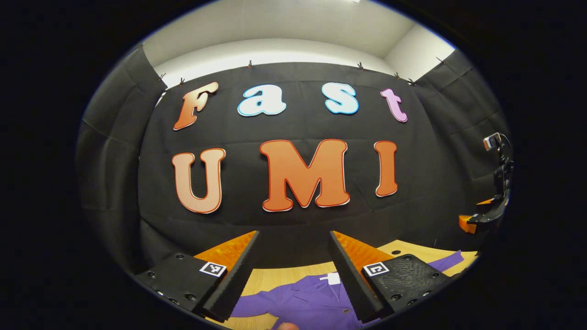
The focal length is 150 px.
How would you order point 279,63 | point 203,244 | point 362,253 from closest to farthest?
point 362,253
point 203,244
point 279,63

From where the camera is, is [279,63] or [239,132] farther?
[279,63]

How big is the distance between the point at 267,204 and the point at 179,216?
0.52 metres

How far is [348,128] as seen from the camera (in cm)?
63.7

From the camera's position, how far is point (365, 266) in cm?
6.5

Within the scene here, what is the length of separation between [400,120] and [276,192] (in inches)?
33.45

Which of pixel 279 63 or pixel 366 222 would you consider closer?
pixel 366 222

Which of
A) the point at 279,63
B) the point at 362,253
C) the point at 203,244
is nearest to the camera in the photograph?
the point at 362,253

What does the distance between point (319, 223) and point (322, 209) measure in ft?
0.25

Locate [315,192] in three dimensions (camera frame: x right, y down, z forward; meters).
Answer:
(0.093, 0.117, 0.601)

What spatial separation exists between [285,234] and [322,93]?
81.8cm

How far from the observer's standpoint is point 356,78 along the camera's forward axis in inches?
28.33

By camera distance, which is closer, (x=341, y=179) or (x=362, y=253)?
(x=362, y=253)

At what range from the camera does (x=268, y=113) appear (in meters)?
0.65

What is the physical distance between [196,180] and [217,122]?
1.111 ft

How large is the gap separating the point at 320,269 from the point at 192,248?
713 mm

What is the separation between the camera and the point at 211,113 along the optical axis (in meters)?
0.65

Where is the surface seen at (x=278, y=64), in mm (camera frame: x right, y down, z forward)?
(-93, -750, 720)

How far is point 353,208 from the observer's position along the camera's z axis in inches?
24.02

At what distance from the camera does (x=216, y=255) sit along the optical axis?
0.268ft

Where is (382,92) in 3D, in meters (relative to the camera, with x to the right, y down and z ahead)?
(0.572, -0.544, 0.692)

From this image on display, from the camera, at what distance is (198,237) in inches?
22.48

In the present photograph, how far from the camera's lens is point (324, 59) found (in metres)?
0.79
